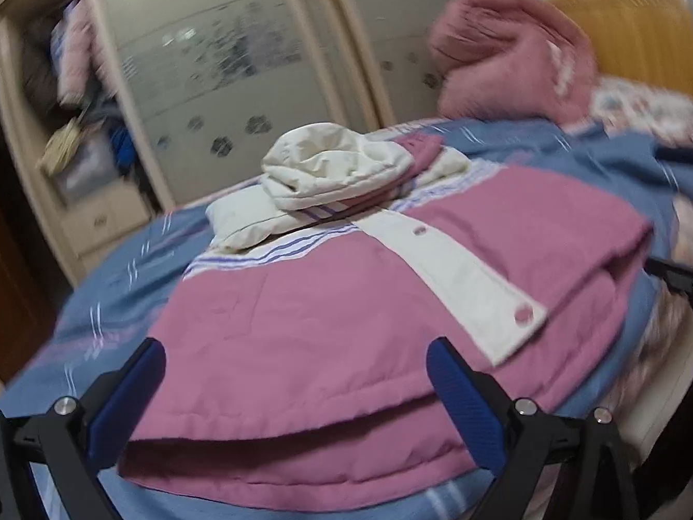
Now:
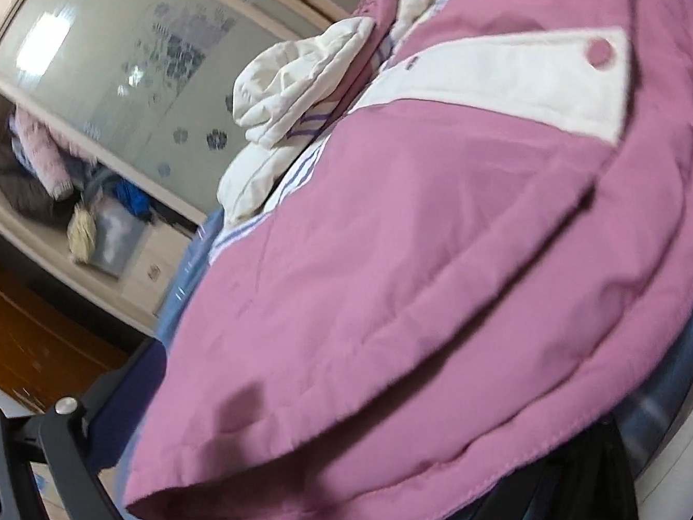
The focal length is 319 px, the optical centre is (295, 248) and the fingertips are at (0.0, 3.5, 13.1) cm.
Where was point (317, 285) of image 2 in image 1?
[303, 354]
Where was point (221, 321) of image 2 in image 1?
[205, 334]
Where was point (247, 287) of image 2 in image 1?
[238, 321]
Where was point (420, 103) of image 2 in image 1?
[408, 270]
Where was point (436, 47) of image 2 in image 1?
[442, 234]
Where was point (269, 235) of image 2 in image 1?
[262, 287]
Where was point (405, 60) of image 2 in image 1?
[415, 220]
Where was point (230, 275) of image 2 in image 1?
[217, 298]
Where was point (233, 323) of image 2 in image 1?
[220, 342]
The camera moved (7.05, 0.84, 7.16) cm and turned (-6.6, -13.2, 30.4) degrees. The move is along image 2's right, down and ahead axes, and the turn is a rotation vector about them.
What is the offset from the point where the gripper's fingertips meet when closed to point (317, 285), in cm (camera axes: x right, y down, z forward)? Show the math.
Same point in image 1: (303, 354)
Lens distortion: small
Corrected for the turn = (303, 354) rotated by (6.6, 13.2, -30.4) degrees = (419, 282)
Parallax in x = 419 − 317 = 102 px
Pixels from centre = 419 − 295 = 124 px
Depth = (focal length × move right − pixels from centre × move ahead) / parallax = (319 × 7.05 − 124 × 7.16) / 102 = (2248.95 − 887.84) / 102 = 1361.11 / 102 = 13.3 cm
Right of the camera = (x − centre x) × depth / focal length = (317 − 295) × 13.3 / 319 = 0.9 cm
Down from the camera = (y − centre y) × depth / focal length = (285 − 248) × 13.3 / 319 = 1.5 cm
Offset = (right, down, depth) − fingertips = (0.9, 1.5, 13.3) − (0.0, 3.5, 13.1) = (0.9, -2.0, 0.2) cm
Is that point where the fingertips would close? maybe
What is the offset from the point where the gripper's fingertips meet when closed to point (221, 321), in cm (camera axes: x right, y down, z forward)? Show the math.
Same point in image 1: (205, 334)
Lens distortion: small
Corrected for the turn = (205, 334) rotated by (6.6, 13.2, -30.4) degrees = (322, 309)
Parallax in x = 322 − 221 = 101 px
Pixels from centre = 322 − 295 = 27 px
Depth = (focal length × move right − pixels from centre × move ahead) / parallax = (319 × 7.05 − 27 × 7.16) / 101 = (2248.95 − 193.32) / 101 = 2055.63 / 101 = 20.4 cm
Right of the camera ≈ -4.9 cm
Down from the camera ≈ 4.8 cm
Offset = (right, down, depth) − fingertips = (-4.9, 4.8, 20.4) − (0.0, 3.5, 13.1) = (-4.9, 1.3, 7.3) cm
Is that point where the fingertips would close? no
